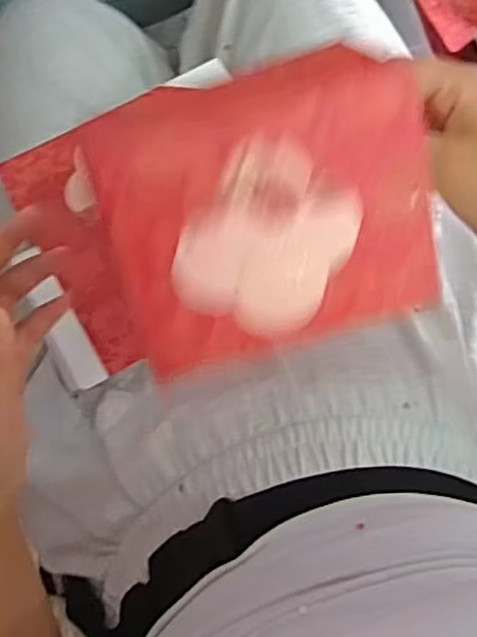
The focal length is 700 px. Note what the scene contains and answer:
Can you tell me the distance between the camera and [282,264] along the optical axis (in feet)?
0.924

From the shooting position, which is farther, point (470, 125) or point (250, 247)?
point (470, 125)

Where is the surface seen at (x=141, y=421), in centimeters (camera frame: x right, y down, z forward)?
(-5.8, 6.2, 41.5)

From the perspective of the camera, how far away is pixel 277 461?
1.209ft

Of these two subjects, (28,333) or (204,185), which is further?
(28,333)

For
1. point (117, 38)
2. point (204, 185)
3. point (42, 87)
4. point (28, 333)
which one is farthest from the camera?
point (117, 38)

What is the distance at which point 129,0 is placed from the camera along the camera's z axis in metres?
0.577

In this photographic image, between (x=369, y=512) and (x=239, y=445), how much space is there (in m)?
0.083

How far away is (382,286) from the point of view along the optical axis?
29.7 centimetres

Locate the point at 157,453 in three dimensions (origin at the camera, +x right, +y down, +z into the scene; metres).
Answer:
(-0.046, 0.077, 0.397)

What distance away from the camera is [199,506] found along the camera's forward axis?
37.2cm

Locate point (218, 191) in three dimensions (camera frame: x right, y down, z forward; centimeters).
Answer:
(-0.8, -4.8, 26.4)

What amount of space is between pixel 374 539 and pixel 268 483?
6.7 cm

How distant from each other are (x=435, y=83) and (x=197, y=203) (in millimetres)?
143

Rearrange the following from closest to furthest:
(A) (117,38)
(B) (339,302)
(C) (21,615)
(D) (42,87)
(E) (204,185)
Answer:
(E) (204,185)
(B) (339,302)
(C) (21,615)
(D) (42,87)
(A) (117,38)

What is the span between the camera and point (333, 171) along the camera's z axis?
27.3 centimetres

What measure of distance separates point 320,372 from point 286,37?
25.1 cm

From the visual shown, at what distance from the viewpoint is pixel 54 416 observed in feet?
1.491

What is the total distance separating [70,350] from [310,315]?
199 mm

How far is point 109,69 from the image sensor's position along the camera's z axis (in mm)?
531

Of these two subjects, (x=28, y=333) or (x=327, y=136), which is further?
(x=28, y=333)

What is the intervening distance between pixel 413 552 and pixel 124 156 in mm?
207

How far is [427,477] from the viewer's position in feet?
1.225
